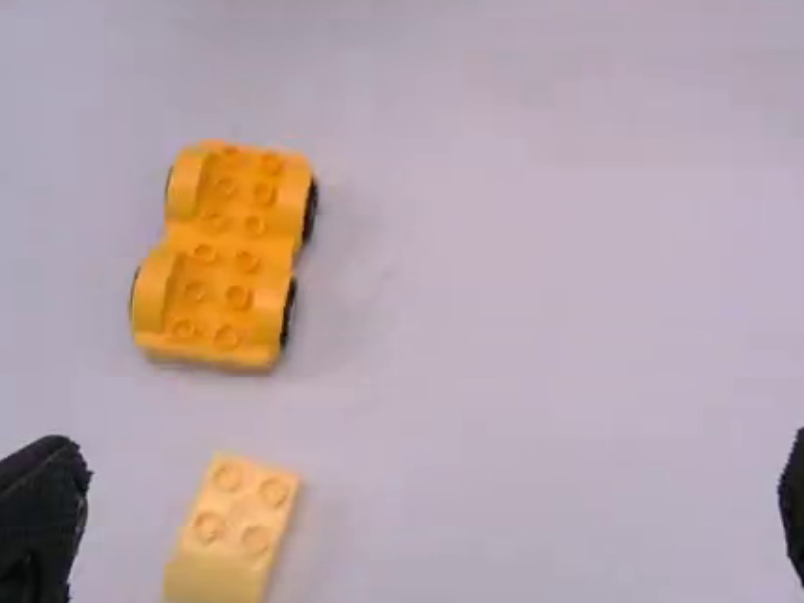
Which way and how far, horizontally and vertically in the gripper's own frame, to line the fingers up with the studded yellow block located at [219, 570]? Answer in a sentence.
The in-plane displacement from the gripper axis to the studded yellow block located at [219, 570] amounts to 7.2cm left and 13.7cm down.
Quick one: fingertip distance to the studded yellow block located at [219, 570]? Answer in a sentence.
Measured at the fingertips, my distance to the studded yellow block located at [219, 570] is 17.9cm.
